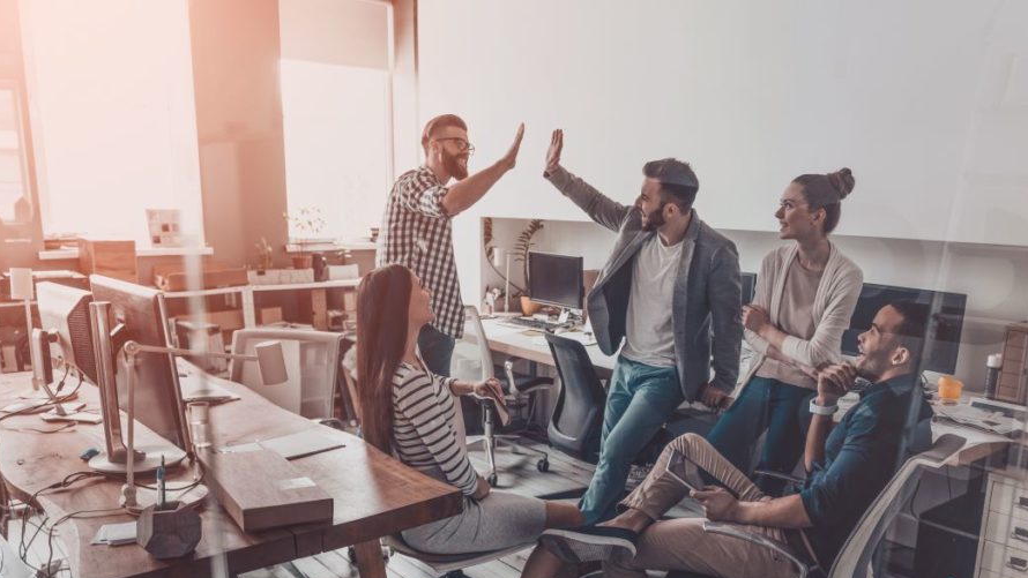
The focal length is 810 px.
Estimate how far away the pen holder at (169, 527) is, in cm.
142.0
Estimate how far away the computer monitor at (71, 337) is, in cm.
193.5
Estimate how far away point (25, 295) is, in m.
2.514
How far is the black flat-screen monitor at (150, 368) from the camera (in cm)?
169.2
